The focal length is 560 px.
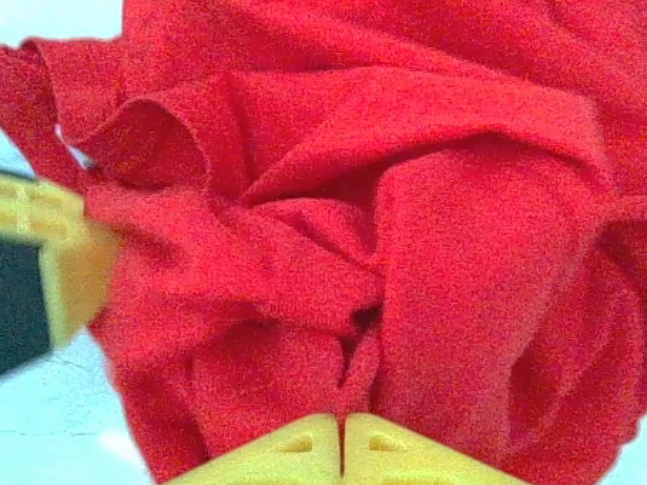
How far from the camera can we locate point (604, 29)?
8.87 inches

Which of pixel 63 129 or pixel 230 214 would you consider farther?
pixel 63 129

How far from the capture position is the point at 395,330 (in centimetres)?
11.7

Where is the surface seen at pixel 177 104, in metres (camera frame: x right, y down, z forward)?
(-0.055, -0.052, 0.210)

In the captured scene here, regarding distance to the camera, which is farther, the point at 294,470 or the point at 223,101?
the point at 223,101

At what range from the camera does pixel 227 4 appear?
0.217 meters

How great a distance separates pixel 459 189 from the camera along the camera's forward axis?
12.9 centimetres

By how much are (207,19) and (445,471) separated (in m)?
0.215

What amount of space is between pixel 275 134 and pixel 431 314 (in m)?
0.122

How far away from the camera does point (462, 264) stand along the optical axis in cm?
12.2

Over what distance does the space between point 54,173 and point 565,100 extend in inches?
8.81

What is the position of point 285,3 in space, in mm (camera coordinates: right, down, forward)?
(-15, -96, 224)

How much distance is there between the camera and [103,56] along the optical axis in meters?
0.270

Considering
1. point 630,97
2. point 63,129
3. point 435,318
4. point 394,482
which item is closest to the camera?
point 394,482

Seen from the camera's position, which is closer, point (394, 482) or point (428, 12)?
point (394, 482)

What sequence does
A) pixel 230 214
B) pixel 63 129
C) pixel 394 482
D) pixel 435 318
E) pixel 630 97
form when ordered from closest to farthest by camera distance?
pixel 394 482 < pixel 435 318 < pixel 230 214 < pixel 630 97 < pixel 63 129

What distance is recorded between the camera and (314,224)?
0.457 feet

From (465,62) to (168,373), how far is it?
147 mm

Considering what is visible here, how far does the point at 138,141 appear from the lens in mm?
242

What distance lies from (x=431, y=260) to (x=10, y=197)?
12.7cm

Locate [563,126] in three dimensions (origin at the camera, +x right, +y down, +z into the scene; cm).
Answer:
(5.8, -2.8, 13.3)

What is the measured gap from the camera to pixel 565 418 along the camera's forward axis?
0.185m

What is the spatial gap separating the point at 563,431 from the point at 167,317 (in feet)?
0.444
